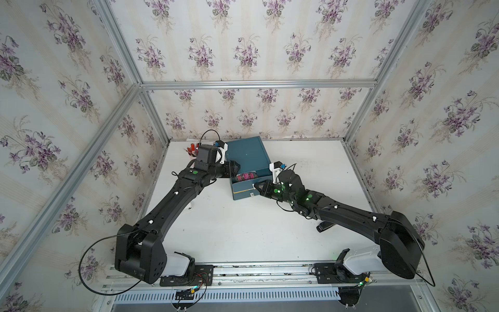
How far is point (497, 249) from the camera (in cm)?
53.2
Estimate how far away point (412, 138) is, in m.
0.80
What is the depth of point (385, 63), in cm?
89.3
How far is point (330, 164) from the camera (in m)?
1.10
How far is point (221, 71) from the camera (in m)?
0.94
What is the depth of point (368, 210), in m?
0.93
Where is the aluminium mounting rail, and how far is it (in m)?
(332, 274), 0.742 m
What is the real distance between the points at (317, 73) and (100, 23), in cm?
93.7
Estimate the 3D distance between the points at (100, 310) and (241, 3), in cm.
125.7
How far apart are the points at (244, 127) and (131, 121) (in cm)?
60.5
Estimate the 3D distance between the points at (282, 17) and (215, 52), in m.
0.32
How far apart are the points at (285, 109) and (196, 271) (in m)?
0.92
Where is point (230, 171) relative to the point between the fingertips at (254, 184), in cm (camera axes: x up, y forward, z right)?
5.9, -7.6, -9.0
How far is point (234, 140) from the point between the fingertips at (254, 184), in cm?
24.1
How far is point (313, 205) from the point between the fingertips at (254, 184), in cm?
27.9
